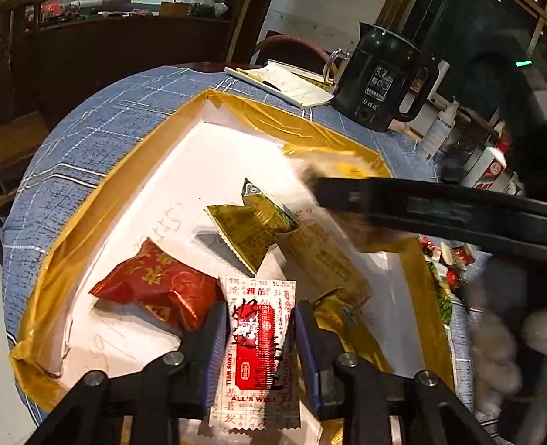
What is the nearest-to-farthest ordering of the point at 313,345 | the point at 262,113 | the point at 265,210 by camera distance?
the point at 313,345 < the point at 265,210 < the point at 262,113

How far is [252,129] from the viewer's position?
0.31 metres

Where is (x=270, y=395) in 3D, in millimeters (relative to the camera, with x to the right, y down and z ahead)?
(-1, 71, 94)

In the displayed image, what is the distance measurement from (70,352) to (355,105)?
2.013ft

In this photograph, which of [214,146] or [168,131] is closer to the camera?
[168,131]

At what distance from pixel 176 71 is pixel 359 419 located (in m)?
0.60

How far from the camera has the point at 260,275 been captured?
0.570ft

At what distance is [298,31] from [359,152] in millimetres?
1805

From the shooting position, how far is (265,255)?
0.612 feet

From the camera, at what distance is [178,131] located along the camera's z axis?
0.24 metres

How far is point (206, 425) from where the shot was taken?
9.6cm

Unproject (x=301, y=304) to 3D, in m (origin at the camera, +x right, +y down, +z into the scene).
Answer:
(0.012, 0.035, 0.110)

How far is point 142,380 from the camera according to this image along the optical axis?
61 millimetres

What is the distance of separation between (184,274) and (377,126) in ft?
1.87

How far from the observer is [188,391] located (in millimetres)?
62

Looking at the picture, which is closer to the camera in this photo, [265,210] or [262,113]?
[265,210]

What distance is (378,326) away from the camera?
178 millimetres

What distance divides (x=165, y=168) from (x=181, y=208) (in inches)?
1.99

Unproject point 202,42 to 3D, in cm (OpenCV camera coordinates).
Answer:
(-39.9, -106.8, 127.9)

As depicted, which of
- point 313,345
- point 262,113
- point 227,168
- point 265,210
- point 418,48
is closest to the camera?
point 313,345

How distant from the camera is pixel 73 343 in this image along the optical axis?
99 mm

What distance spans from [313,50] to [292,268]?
172.7cm

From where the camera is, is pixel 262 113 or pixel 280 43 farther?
pixel 280 43
